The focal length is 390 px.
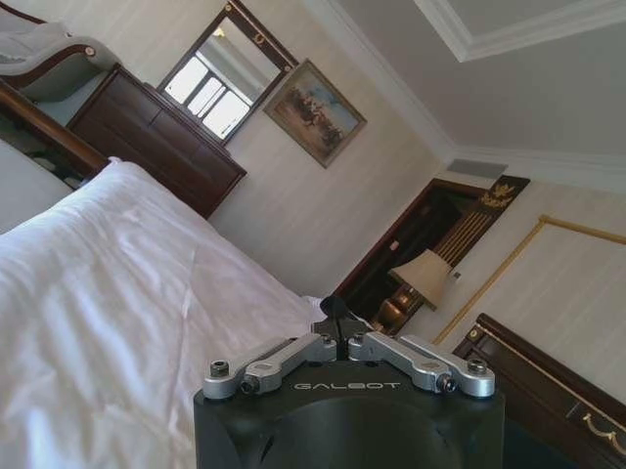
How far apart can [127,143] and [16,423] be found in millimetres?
2826

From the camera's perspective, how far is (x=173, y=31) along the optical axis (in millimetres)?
3069

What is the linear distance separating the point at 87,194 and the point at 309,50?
2932mm

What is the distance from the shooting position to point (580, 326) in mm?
2009

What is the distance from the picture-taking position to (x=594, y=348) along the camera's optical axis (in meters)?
1.899

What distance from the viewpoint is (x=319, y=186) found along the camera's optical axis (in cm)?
375.9

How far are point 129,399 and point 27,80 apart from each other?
104.32 inches

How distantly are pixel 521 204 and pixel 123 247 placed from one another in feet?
9.324

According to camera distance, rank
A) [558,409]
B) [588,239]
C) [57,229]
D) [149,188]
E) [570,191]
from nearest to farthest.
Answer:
[57,229] < [149,188] < [558,409] < [588,239] < [570,191]

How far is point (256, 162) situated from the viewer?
139.21 inches

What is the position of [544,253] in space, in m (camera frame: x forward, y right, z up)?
(2.455, 1.466, -0.085)

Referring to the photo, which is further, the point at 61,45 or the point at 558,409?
the point at 61,45

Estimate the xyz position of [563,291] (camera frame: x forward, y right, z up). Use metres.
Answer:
(2.201, 1.428, -0.296)

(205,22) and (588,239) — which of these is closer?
(588,239)

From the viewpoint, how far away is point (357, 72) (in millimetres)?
3563

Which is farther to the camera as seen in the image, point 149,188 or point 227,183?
point 227,183

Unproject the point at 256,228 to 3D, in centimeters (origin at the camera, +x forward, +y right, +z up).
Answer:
(369.9, -56.1, 11.6)

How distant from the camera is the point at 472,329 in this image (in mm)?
2393

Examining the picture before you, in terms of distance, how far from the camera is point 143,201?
119.2 cm

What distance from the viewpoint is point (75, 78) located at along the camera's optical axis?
8.699 feet

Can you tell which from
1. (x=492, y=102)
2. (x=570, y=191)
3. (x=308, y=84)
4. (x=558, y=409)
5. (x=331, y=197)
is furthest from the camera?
(x=331, y=197)

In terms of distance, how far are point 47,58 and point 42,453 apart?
8.968 ft

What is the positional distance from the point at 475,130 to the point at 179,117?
252.1 centimetres
